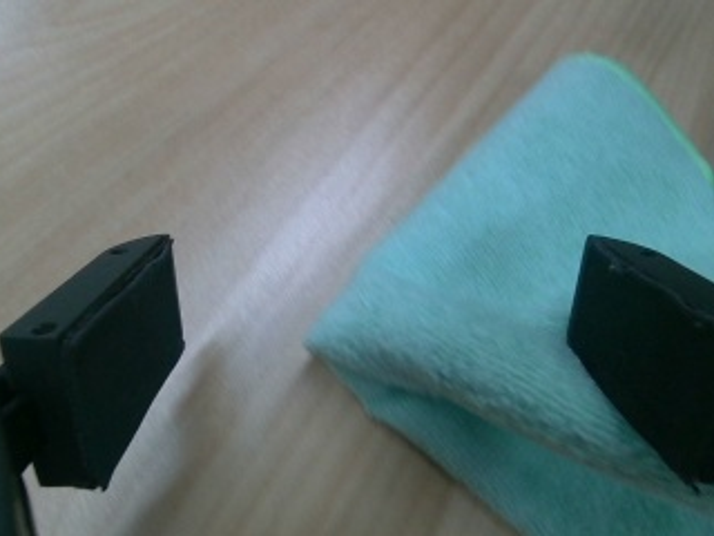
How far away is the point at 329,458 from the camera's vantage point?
119 millimetres

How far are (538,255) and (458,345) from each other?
0.043 m

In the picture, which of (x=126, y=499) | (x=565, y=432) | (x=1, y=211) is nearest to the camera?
(x=565, y=432)

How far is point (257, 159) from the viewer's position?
0.148m

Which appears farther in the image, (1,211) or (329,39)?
(329,39)

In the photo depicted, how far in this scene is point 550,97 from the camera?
0.468 ft

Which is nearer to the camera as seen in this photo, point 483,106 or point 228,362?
point 228,362

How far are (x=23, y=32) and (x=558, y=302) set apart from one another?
18.1 cm

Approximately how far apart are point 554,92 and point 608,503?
10.9cm

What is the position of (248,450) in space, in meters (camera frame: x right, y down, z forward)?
(-0.026, 0.044, 0.117)

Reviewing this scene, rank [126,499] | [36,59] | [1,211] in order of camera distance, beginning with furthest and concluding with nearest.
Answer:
[36,59], [1,211], [126,499]

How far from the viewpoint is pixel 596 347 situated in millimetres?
92

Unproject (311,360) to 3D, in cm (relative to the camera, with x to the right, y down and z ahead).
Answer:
(-1.2, 2.4, 12.7)

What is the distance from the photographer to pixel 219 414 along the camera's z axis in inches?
4.68

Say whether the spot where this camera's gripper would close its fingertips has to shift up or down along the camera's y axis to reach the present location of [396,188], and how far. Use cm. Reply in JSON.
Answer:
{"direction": "up", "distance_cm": 2.7}

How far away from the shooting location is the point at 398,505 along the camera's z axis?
11.7 cm

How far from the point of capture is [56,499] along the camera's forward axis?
106 millimetres

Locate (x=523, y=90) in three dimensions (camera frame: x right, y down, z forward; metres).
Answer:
(0.060, -0.064, 0.176)

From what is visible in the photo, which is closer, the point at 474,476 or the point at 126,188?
the point at 474,476

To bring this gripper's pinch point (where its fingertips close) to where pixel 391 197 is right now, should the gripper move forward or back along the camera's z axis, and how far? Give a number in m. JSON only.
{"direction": "forward", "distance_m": 0.038}

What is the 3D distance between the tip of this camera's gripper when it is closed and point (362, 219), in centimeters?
3.8

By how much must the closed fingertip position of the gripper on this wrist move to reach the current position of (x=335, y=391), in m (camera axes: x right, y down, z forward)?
(-0.013, 0.030, 0.013)

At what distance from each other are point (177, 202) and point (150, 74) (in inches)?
1.89

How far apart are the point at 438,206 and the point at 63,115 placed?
115 mm

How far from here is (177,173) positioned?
14.2cm

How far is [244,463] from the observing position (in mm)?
115

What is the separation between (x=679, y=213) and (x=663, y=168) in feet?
0.046
